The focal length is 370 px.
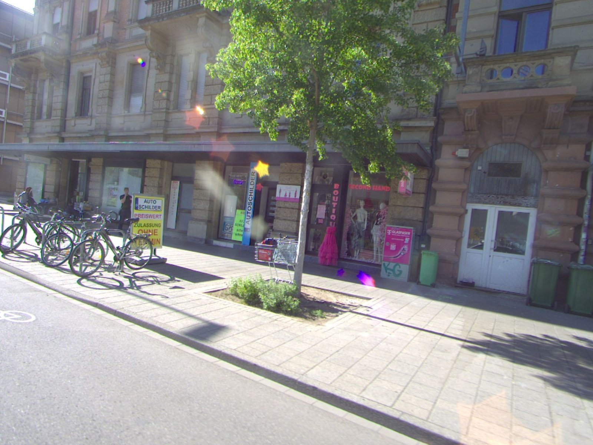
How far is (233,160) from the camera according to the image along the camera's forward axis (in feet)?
42.7

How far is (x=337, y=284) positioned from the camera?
27.7 ft

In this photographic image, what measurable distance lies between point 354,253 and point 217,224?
18.2ft

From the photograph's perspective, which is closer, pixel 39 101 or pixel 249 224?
pixel 249 224

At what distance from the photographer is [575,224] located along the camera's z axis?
831cm

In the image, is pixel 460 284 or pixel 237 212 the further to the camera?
pixel 237 212

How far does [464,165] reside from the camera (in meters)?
9.53

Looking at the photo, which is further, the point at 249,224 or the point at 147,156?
the point at 147,156

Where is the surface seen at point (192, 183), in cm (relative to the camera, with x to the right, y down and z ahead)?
(-433, -157, 1535)

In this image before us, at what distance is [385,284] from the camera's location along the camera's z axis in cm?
907

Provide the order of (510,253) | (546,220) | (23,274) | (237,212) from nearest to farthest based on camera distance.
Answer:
(23,274)
(546,220)
(510,253)
(237,212)

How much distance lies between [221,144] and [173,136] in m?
4.88

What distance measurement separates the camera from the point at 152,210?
9.02m

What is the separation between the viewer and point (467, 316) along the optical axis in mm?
6595

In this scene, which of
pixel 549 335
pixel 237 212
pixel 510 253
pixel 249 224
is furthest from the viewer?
pixel 237 212

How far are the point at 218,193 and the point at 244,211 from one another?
1.25 m

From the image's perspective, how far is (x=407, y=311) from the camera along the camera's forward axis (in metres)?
6.53

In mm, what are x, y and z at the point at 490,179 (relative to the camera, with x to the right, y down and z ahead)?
(5033, -1072, 9496)

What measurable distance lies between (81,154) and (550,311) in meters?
18.3

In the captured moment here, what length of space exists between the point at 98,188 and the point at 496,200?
16882 millimetres

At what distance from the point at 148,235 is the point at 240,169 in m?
8.90

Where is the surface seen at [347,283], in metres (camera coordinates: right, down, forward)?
(1.23, 1.40, 8.75)

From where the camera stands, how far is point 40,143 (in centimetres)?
2106
